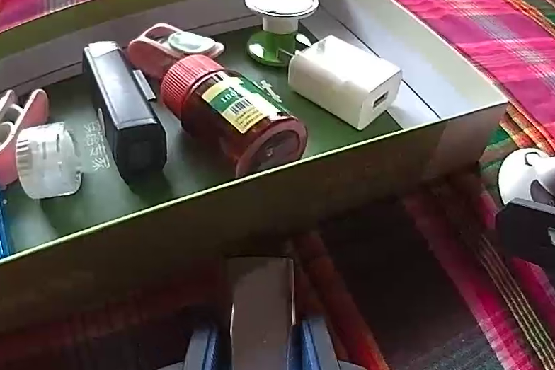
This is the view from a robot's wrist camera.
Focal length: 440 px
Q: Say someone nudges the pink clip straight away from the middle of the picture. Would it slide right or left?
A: left
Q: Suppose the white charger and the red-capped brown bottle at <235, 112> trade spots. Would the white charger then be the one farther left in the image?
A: yes
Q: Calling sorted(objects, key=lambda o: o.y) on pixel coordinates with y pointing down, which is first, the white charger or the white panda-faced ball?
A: the white charger
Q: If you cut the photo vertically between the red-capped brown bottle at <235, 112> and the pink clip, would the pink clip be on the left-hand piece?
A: yes
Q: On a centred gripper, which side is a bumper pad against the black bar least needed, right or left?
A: right
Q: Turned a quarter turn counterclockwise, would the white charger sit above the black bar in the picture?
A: yes
